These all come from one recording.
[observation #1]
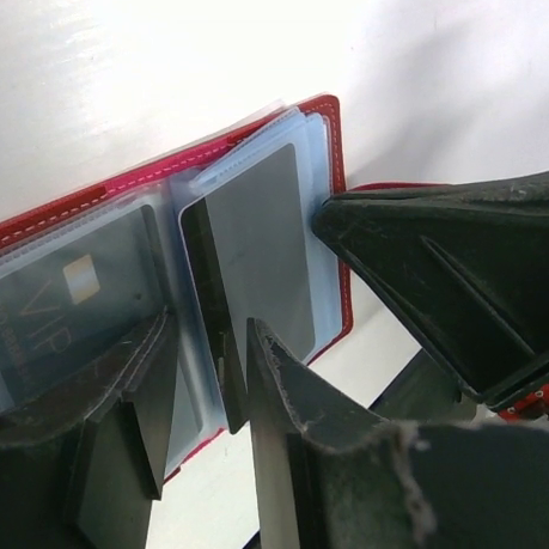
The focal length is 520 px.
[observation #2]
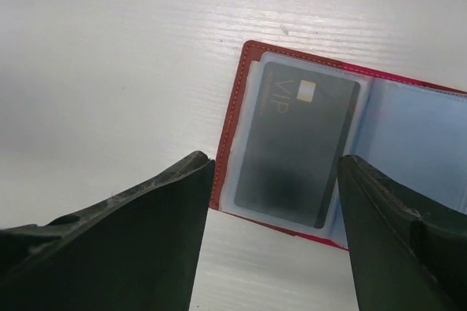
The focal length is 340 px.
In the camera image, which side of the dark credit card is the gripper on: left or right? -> Left
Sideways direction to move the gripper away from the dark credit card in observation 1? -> Right
